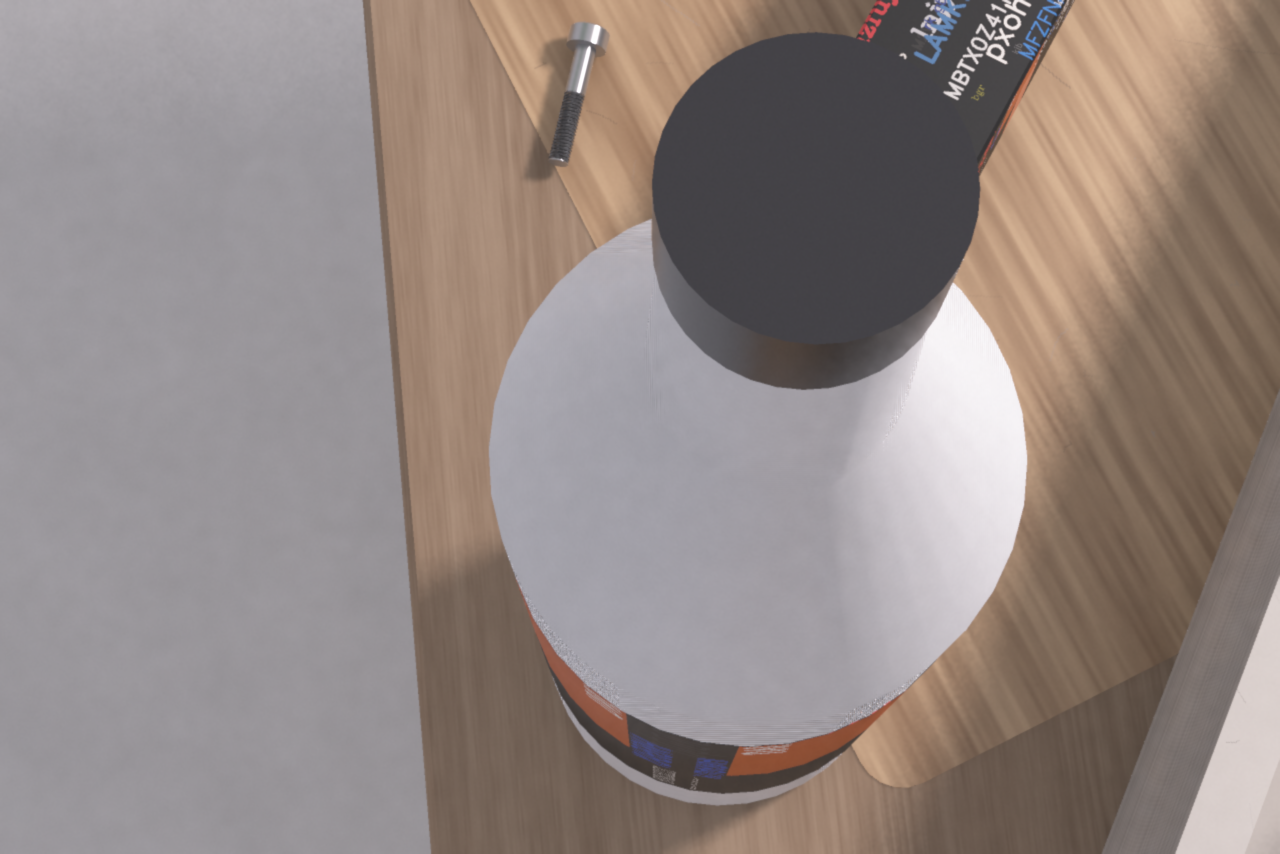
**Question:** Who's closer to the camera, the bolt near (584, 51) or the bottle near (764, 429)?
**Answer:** The closer one is the bottle.

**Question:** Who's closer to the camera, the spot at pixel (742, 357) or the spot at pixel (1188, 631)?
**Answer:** The closer one is the spot at pixel (742, 357).

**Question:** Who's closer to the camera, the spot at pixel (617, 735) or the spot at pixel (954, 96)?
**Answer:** The closer one is the spot at pixel (617, 735).

